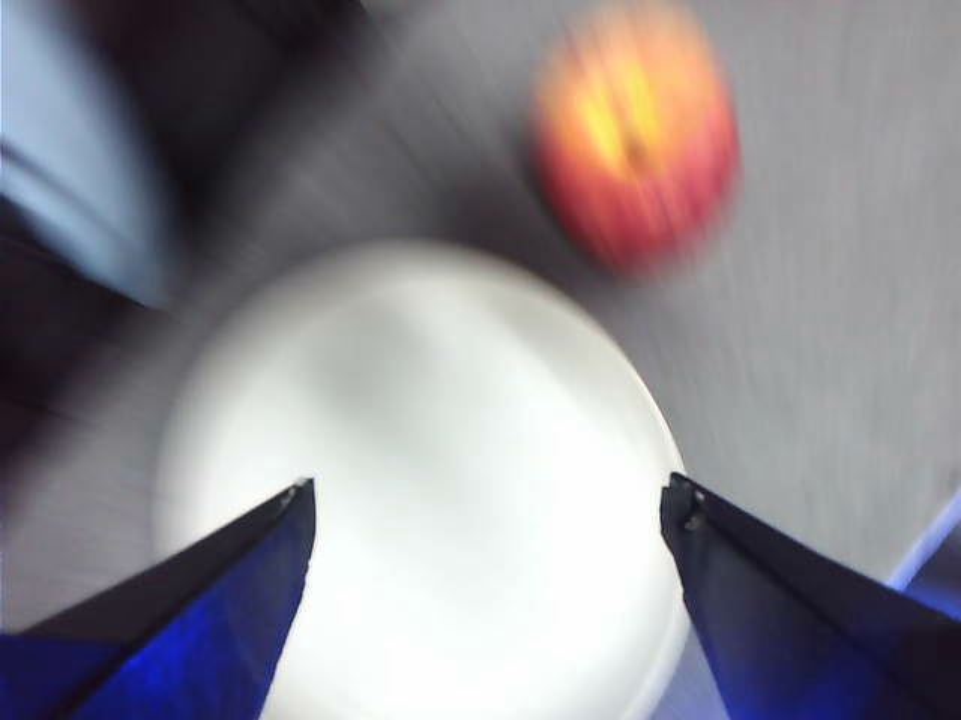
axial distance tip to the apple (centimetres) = 13.2
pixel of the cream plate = <422, 480>
